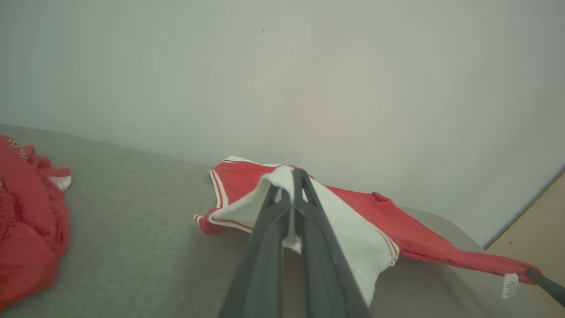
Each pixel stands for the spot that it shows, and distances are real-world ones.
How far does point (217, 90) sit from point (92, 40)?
24.6 centimetres

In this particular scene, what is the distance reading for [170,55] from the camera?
0.430m

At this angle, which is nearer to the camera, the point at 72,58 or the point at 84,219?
the point at 84,219

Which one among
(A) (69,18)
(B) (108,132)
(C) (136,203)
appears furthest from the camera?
(B) (108,132)

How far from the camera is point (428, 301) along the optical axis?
0.280 meters

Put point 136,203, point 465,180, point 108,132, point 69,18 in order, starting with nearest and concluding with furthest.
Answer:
1. point 136,203
2. point 69,18
3. point 108,132
4. point 465,180

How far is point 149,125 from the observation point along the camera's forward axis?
0.480 meters

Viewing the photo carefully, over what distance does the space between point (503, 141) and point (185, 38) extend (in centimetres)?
106.5

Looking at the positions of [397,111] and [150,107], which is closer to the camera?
[150,107]

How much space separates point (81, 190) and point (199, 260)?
16.5cm

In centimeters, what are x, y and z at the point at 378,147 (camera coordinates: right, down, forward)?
(28.6, -1.5, 64.0)

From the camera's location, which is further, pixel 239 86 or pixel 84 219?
pixel 239 86

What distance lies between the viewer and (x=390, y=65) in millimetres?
535

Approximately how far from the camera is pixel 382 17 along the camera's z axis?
48.3cm

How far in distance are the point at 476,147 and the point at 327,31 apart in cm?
68.0

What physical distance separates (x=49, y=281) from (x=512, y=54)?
3.406ft

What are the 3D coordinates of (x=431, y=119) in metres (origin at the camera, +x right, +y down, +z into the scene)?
(0.445, -0.099, 0.636)

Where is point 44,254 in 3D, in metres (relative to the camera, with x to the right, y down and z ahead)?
(-0.163, 0.070, 0.138)

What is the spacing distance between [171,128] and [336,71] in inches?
15.99

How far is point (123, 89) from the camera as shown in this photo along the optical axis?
438 mm

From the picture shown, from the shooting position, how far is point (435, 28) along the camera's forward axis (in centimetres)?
52.0

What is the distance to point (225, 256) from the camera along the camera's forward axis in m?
0.230

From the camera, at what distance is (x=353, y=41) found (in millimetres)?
492
